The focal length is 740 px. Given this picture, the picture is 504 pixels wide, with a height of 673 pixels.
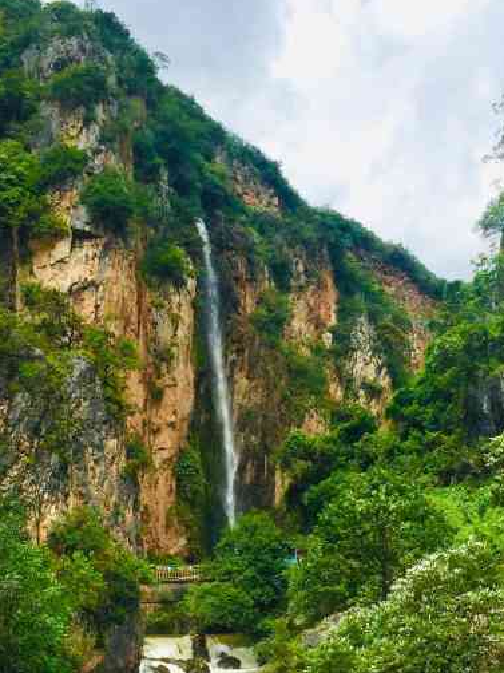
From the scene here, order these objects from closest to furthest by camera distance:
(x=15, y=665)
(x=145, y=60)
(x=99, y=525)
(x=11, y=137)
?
(x=15, y=665) < (x=99, y=525) < (x=11, y=137) < (x=145, y=60)

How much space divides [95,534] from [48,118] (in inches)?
953

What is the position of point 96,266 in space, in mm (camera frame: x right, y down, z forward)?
(-7353, -3167, 35975)

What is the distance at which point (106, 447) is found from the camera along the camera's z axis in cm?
3062

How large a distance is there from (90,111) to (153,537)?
2212 centimetres

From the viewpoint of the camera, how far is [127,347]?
1388 inches

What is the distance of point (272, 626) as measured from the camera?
23.1m

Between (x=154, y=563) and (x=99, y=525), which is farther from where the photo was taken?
(x=154, y=563)

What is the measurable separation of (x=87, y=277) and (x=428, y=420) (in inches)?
689

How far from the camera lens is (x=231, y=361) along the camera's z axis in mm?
46349

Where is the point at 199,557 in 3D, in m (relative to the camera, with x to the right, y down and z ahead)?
(-2.64, 11.12, 36.19)

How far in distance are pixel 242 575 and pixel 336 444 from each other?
33.9 ft

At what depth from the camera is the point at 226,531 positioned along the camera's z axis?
3174 centimetres

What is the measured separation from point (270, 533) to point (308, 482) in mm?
6722

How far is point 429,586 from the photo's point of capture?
1440 centimetres

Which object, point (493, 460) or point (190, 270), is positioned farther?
point (190, 270)

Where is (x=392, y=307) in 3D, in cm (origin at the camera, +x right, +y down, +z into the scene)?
(1207, -233, 6481)

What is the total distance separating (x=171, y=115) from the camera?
4748cm

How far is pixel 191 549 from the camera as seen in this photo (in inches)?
1428

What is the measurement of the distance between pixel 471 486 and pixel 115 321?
58.6 ft

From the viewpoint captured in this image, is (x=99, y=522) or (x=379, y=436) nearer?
(x=99, y=522)

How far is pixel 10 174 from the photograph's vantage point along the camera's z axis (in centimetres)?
3534

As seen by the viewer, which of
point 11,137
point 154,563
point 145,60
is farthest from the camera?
point 145,60
